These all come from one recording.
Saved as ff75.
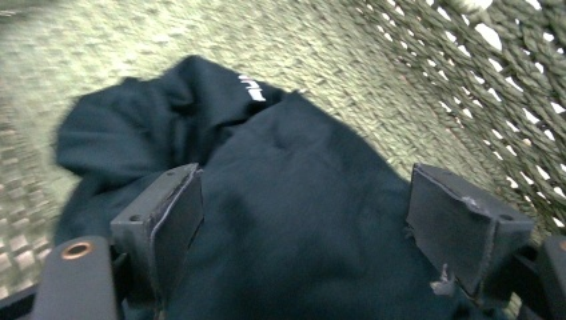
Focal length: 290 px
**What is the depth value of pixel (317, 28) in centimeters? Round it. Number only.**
22

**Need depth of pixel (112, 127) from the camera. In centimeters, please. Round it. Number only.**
17

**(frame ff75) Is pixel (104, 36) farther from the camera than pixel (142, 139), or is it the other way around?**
pixel (104, 36)

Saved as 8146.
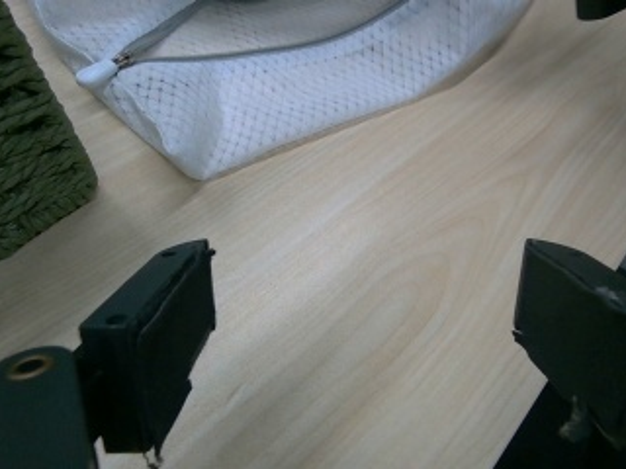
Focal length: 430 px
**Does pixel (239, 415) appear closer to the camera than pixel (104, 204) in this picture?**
Yes.

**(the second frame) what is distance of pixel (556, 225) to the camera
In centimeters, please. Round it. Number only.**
21

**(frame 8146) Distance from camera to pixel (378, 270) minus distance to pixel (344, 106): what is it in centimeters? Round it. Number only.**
-4

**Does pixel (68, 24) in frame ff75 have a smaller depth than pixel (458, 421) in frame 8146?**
No.

